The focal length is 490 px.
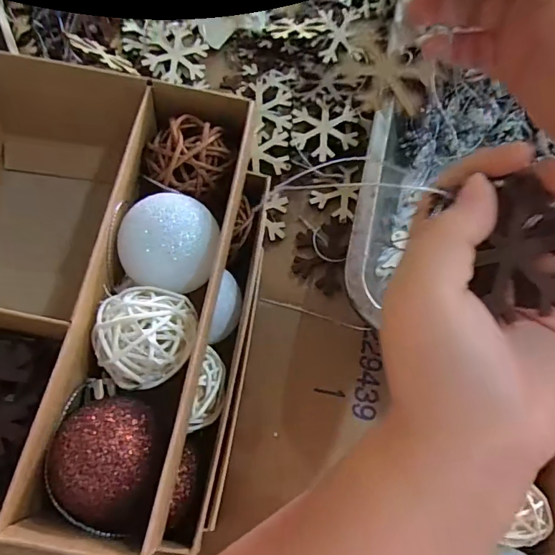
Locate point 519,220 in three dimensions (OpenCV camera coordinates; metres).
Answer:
(0.088, -0.021, 0.176)

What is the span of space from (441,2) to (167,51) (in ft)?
0.850

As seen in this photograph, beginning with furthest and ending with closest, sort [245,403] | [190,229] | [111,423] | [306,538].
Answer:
[245,403], [306,538], [190,229], [111,423]

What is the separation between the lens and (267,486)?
28.4 centimetres

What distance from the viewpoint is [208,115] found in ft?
0.643

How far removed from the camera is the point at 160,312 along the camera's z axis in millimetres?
165

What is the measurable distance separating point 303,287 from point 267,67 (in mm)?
199

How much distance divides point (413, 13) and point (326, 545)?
0.232 meters

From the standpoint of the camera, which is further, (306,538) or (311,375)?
(311,375)

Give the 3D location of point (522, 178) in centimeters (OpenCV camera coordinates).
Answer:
(9.0, -3.6, 17.8)

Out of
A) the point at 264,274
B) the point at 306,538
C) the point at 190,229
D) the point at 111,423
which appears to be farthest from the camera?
the point at 264,274

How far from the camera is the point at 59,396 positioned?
0.152 m

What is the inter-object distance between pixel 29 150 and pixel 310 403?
21.1 centimetres

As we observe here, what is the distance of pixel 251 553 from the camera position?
0.210m

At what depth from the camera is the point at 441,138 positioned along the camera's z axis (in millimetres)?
384

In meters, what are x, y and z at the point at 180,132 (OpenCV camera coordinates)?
(-0.037, -0.056, 0.187)

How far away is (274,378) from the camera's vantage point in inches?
12.21

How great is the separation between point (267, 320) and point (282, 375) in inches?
1.49

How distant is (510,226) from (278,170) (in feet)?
0.708

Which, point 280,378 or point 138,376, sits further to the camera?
point 280,378

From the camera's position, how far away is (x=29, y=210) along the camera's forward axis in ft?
0.696

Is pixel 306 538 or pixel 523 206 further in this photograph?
pixel 306 538

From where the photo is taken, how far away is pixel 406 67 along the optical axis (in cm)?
26.0
